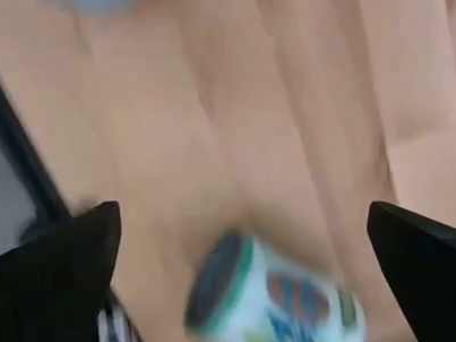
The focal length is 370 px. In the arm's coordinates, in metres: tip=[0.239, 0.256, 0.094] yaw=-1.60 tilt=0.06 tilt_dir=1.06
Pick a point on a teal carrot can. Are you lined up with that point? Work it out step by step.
Teal carrot can: pixel (267, 308)
Going straight down, the gripper lands at: (243, 123)
Gap right in the image ≈ 0.016 m
Gap up in the image ≈ -0.097 m
Image right, in the arm's axes = (cos(yaw), sin(yaw)) = (cos(-1.60), sin(-1.60)) = (-0.029, -1.000)
Image up, in the arm's axes = (-sin(yaw), cos(yaw)) = (1.000, -0.029)
Move = gap right × image right + gap up × image up = 0.016 × (-0.029, -1.000) + (-0.097) × (1.000, -0.029) = (-0.097, -0.013) m
Target = tip + move = (0.239, 0.256) + (-0.097, -0.013) = (0.142, 0.243) m
Distance to move = √((-0.097)² + (-0.013)²) = 0.098 m
Lined up (within 0.02 m)? 0.098 ≥ 0.02, so no
